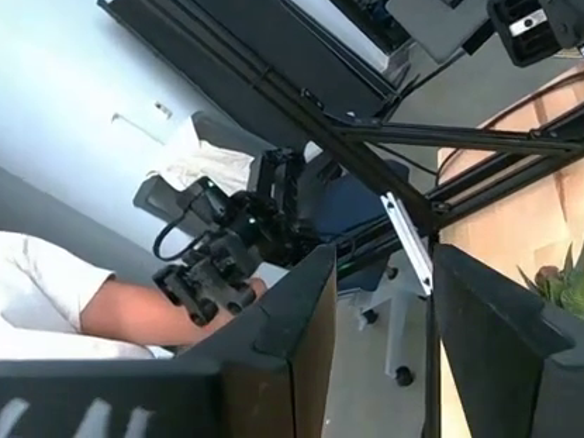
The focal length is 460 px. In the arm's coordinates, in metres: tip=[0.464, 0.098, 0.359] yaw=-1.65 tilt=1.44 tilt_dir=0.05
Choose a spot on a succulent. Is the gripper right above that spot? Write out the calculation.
Succulent: at (570, 288)
Where the gripper would land: below the image
Offset right in the image ≈ -0.011 m
Offset up in the image ≈ 0.186 m
Image right, in the arm's axes = (cos(yaw), sin(yaw)) = (cos(-1.65), sin(-1.65)) = (-0.079, -0.997)
Image up, in the arm's axes = (-sin(yaw), cos(yaw)) = (0.997, -0.079)
Move = offset right · image right + offset up · image up = -0.011 · (-0.079, -0.997) + 0.186 · (0.997, -0.079) = (0.186, -0.004) m
Goal = tip + move = (0.464, 0.098) + (0.186, -0.004) = (0.650, 0.094) m
Length of the move = √(0.186² + (-0.004)²) = 0.186 m
Lined up (within 0.02 m)? 0.186 ≥ 0.02, so no
